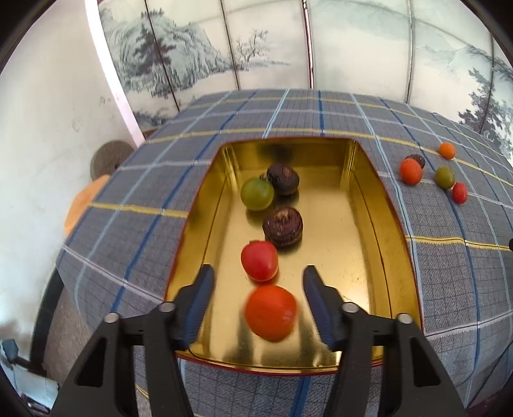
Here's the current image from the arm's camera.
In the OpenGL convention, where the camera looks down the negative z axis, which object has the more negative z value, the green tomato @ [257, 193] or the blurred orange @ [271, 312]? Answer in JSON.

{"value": "the green tomato"}

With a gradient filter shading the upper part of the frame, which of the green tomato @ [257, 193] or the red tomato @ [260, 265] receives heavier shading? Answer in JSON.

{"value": "the green tomato"}

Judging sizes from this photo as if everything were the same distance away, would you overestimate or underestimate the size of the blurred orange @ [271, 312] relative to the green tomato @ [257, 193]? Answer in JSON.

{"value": "overestimate"}

